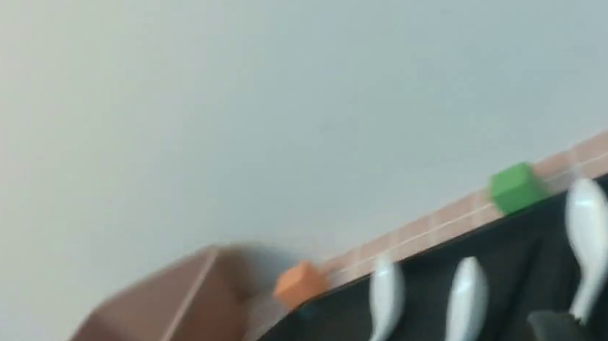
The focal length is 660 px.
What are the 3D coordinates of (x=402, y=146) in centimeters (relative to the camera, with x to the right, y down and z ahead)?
(9.4, -2.4, 63.1)

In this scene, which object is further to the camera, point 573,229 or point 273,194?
point 273,194

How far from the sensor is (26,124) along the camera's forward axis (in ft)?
2.323

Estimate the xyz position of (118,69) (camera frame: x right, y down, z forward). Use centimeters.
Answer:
(-17.5, -9.5, 65.3)

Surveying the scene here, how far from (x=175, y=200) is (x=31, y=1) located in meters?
0.231

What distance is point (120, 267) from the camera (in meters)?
0.789

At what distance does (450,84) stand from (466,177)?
0.099 m

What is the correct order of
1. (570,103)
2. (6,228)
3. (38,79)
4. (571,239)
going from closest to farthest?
1. (571,239)
2. (570,103)
3. (38,79)
4. (6,228)

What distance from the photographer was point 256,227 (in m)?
0.718

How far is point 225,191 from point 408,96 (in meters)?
0.221

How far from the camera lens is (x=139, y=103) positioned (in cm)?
66.8

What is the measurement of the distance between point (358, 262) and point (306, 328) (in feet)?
0.291

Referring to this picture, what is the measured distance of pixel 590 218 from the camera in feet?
1.486

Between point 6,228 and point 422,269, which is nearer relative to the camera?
point 422,269

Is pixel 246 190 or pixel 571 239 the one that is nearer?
pixel 571 239

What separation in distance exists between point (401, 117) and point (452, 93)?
2.07 inches

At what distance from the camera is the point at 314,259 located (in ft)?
2.373

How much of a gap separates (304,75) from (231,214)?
7.32 inches

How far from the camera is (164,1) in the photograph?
0.608 m

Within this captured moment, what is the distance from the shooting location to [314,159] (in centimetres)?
65.8

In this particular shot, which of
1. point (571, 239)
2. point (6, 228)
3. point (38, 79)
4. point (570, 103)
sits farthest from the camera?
point (6, 228)

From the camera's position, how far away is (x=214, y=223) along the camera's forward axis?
726 millimetres

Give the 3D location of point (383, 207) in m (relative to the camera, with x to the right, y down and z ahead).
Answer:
(0.081, 0.038, 0.671)
